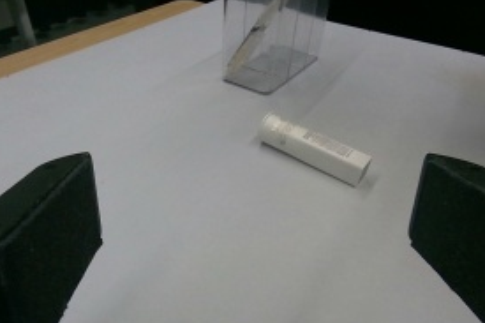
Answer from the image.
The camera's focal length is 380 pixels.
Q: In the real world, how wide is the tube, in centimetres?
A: roughly 2 centimetres
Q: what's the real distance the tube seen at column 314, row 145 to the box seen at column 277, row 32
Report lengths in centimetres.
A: roughly 14 centimetres
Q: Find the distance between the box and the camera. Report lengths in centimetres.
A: roughly 36 centimetres
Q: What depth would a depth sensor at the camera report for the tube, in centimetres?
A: roughly 29 centimetres
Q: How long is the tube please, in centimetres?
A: roughly 9 centimetres
